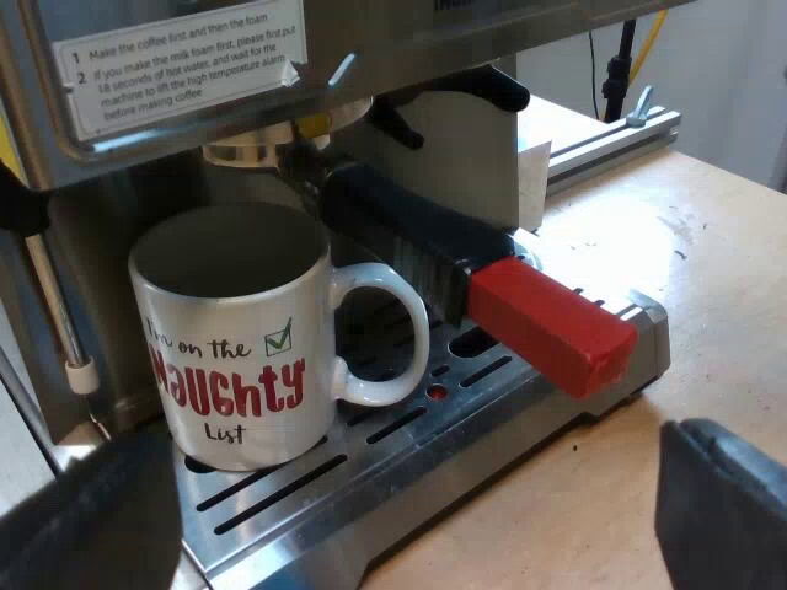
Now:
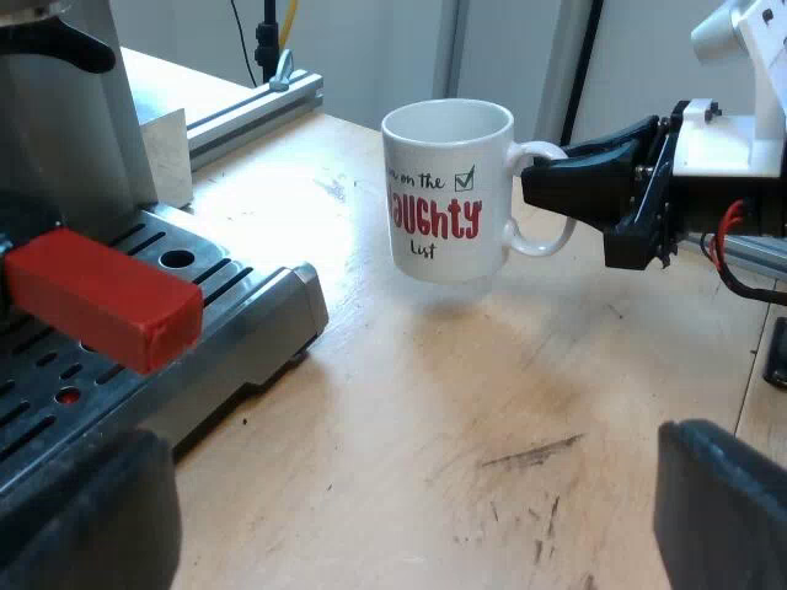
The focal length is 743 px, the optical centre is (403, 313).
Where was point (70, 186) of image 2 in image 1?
[454, 206]
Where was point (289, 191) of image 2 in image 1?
[634, 227]
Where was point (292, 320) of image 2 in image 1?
[636, 358]
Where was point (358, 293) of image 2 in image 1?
[700, 340]
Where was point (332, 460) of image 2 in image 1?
hidden
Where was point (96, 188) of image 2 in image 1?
[472, 210]
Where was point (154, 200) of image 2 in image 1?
[515, 225]
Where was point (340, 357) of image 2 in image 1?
[675, 403]
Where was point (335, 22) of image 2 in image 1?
[685, 55]
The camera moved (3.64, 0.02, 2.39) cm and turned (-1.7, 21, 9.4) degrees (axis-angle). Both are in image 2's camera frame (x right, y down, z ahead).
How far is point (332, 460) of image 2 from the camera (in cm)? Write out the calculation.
In image 1: hidden, so can't triangulate
Depth by eye ~ 39.6 cm
